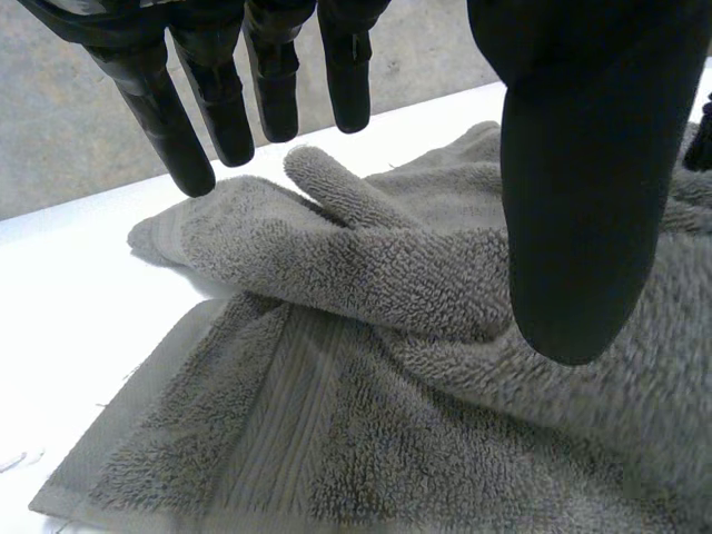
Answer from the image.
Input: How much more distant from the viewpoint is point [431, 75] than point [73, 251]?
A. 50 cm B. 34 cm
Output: B
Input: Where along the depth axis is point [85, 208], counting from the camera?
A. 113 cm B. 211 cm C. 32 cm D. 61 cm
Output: D
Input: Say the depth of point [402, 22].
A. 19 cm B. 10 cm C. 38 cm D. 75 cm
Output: D
